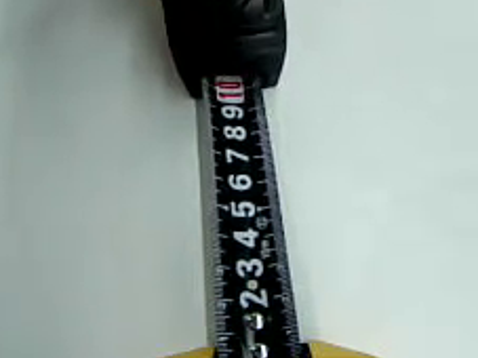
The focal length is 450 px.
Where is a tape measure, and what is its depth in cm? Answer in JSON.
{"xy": [253, 314], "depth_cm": 12.2}
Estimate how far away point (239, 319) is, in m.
0.120
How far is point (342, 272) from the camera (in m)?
0.138
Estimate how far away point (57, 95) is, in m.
0.182
